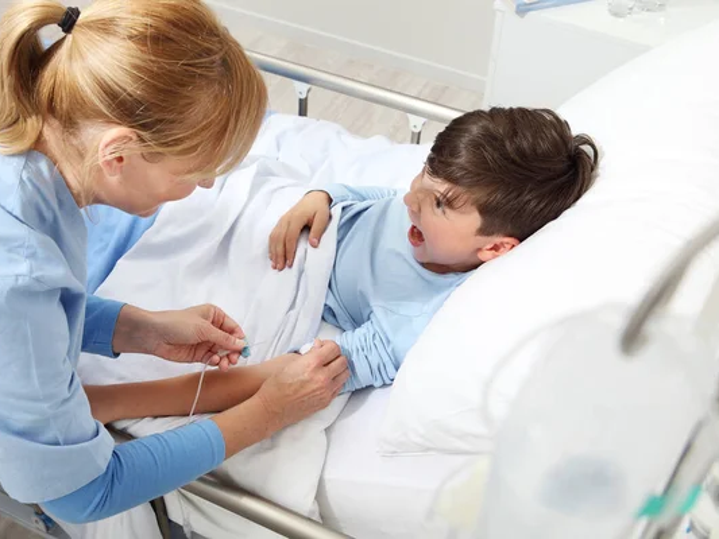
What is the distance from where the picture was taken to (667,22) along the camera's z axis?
1723 millimetres

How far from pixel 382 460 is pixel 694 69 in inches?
32.6

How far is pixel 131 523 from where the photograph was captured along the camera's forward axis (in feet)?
3.96

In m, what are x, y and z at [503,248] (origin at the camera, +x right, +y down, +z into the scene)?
(0.23, -0.03, 1.20)

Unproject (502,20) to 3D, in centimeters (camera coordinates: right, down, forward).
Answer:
(33, -57, 174)

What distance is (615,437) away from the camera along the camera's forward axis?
0.52m

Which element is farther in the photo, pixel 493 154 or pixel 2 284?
pixel 493 154

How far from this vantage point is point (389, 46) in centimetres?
286

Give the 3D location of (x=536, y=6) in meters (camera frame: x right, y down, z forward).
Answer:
(0.40, -0.59, 1.70)

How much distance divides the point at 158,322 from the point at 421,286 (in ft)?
1.43

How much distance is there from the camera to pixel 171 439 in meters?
0.99

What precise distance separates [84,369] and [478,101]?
6.31 ft

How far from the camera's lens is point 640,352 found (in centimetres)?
48

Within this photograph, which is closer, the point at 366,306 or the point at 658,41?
the point at 366,306

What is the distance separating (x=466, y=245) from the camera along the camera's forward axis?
1.21 metres

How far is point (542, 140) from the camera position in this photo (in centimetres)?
118

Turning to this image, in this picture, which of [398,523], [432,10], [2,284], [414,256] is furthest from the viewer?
[432,10]

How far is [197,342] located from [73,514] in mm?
338

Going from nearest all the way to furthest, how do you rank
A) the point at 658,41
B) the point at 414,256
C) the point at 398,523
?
the point at 398,523
the point at 414,256
the point at 658,41

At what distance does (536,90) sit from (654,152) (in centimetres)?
70

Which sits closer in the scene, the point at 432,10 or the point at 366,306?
the point at 366,306

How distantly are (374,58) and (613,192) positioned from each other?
1.96m

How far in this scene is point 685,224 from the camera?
1.04 meters
